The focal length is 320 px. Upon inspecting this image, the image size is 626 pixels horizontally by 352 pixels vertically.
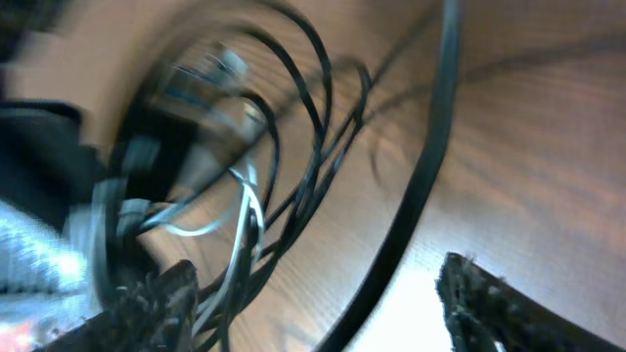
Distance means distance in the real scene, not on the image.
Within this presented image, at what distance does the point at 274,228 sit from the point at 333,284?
98 millimetres

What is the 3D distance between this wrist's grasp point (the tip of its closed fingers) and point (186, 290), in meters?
0.035

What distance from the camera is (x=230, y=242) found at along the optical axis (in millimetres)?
416

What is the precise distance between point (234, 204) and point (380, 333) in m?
0.240

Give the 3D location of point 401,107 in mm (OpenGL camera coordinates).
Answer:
(77, 57, -269)

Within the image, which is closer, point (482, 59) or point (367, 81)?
point (482, 59)

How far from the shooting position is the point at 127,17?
733 millimetres

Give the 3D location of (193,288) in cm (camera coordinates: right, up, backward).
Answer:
(-3.3, -3.3, -9.0)

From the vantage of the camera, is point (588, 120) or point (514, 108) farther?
point (514, 108)

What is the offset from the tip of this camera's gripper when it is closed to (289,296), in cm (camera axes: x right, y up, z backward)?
(-2.2, -9.5, -24.1)

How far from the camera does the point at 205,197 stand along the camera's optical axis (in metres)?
0.467

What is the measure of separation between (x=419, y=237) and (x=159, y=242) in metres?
0.473

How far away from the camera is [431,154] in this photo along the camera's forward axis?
0.810 ft

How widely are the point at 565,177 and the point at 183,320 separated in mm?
220

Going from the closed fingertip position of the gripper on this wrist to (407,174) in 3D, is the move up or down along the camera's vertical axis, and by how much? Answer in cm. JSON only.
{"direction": "up", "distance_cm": 3.5}

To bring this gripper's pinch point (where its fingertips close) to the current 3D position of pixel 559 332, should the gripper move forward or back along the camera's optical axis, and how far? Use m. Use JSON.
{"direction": "back", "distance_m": 0.040}

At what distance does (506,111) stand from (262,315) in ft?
1.025

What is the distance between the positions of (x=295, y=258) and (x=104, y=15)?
0.761 meters

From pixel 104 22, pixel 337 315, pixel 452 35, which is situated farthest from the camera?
pixel 104 22

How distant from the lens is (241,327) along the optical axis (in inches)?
15.12

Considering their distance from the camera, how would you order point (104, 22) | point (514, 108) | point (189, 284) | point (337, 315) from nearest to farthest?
1. point (189, 284)
2. point (514, 108)
3. point (337, 315)
4. point (104, 22)

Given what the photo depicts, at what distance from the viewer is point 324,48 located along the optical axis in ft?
1.100

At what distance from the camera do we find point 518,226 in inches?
8.04

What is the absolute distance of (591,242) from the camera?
180 millimetres

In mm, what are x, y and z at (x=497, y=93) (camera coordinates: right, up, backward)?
(131, 56, -220)

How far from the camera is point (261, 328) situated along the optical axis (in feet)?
1.180

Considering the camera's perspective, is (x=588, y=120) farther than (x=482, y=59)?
No
